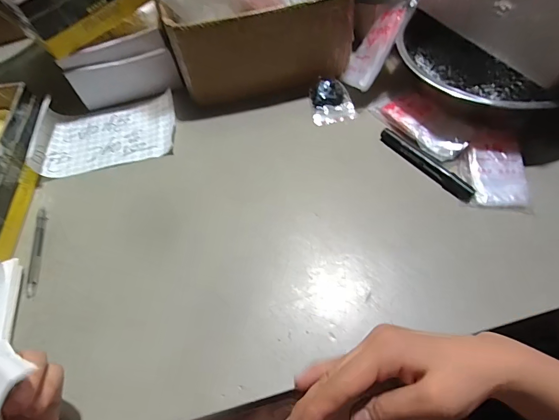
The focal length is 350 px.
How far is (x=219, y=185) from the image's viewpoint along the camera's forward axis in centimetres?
45.8

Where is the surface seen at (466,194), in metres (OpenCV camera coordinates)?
(0.211, -0.017, 0.399)

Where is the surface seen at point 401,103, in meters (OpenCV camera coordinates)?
(0.165, -0.144, 0.481)

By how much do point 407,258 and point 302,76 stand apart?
1.076ft

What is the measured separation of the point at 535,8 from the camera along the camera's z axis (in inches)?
15.37

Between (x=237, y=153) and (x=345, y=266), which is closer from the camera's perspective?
(x=345, y=266)

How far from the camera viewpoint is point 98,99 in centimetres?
53.4

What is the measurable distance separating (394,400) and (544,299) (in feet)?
0.690

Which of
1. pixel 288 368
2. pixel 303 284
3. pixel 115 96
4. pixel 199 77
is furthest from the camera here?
pixel 115 96

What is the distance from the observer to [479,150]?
1.386 feet

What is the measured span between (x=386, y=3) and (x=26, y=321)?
62.0 centimetres

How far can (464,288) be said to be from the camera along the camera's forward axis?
34.7cm

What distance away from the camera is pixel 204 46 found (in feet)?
1.496

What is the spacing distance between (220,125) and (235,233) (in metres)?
0.177

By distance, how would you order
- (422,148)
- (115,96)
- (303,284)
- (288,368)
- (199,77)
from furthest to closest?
(115,96) > (199,77) > (422,148) > (303,284) > (288,368)

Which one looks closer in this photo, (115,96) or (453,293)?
(453,293)

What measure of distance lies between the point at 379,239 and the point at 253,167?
190mm

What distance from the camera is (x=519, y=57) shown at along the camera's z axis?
41.8 centimetres

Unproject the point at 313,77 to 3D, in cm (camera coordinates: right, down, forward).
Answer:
(5.2, -20.5, 54.8)

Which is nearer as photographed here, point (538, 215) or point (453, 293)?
point (453, 293)

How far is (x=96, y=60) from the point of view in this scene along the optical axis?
0.489 meters

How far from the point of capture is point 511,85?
0.501 m

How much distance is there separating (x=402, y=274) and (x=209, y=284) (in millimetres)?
207
